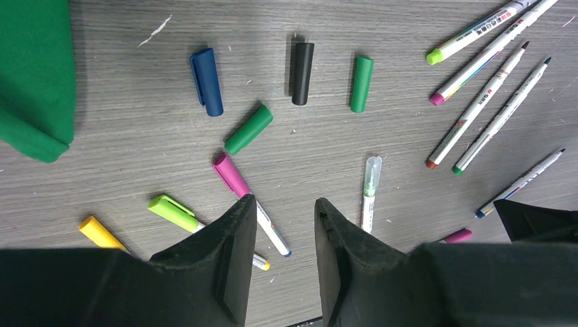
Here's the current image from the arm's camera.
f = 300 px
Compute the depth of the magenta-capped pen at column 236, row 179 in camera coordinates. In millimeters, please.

225 mm.

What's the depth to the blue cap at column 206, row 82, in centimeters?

17.6 cm.

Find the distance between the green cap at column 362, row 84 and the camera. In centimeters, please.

21.5 cm.

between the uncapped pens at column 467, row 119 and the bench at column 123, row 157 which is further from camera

The uncapped pens.

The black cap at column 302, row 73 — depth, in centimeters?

19.2 cm.

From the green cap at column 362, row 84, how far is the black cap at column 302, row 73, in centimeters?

5.0 cm.

